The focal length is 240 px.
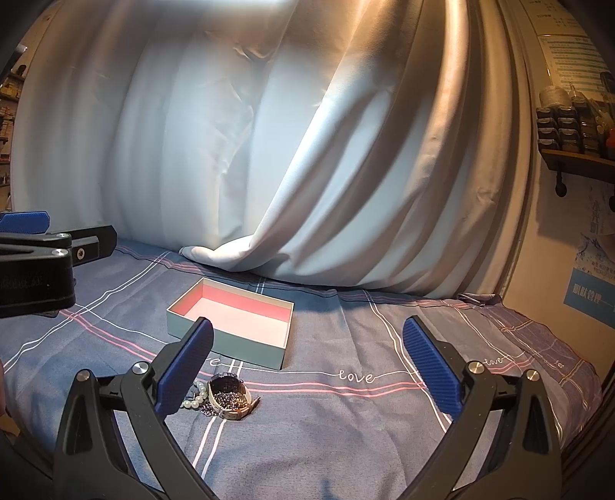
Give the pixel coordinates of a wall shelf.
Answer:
(575, 158)

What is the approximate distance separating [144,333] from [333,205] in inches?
17.06

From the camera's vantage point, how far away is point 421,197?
51.9cm

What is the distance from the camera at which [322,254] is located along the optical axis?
1.827 feet

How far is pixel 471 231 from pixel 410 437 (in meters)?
0.653

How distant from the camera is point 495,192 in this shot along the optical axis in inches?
23.29

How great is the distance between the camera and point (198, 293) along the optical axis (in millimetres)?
444

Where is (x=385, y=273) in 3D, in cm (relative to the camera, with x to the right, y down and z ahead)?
(22.0, 6.7, 63.4)

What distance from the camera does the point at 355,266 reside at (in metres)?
0.595

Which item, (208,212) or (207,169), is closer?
(207,169)

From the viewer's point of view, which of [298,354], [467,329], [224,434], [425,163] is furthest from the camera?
[467,329]

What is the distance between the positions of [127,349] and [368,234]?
0.539 m

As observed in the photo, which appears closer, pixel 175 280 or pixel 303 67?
pixel 303 67

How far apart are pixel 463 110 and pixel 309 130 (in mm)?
499

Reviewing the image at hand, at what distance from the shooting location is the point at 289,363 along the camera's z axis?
35.1 centimetres

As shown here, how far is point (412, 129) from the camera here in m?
0.480

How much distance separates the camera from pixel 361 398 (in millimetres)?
292

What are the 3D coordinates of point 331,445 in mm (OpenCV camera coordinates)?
(28, 223, 199)
